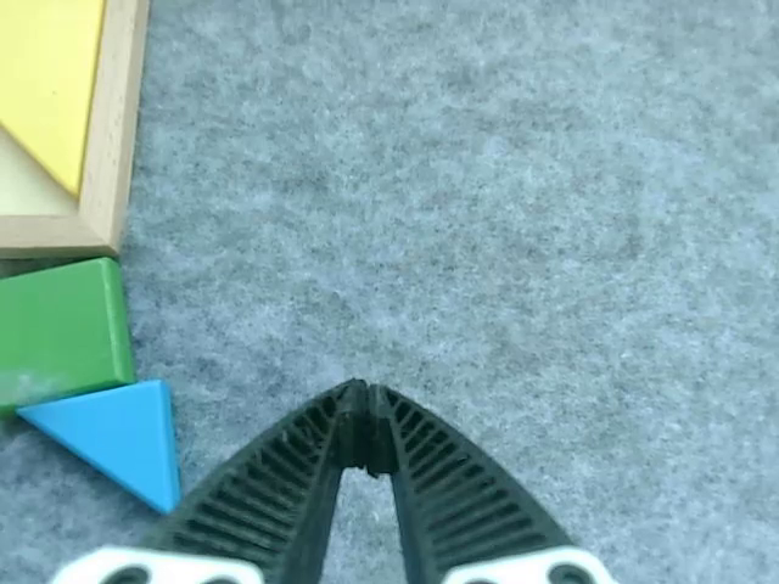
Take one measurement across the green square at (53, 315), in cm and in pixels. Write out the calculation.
Real size ≈ 3.4 cm
Opposite edges: (43, 270), (71, 395)
Apparent size = √((71 − 43)² + (395 − 270)²) = 128 px
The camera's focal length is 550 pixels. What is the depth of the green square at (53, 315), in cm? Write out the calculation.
Depth = focal length × real size ÷ apparent size = 550 × 3.4 ÷ 128 = 14.6 cm
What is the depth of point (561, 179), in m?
0.17
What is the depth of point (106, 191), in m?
0.15
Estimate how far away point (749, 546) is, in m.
0.14
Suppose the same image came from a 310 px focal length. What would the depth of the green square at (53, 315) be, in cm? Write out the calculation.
Depth = focal length × real size ÷ apparent size = 310 × 3.4 ÷ 128 = 8.2 cm
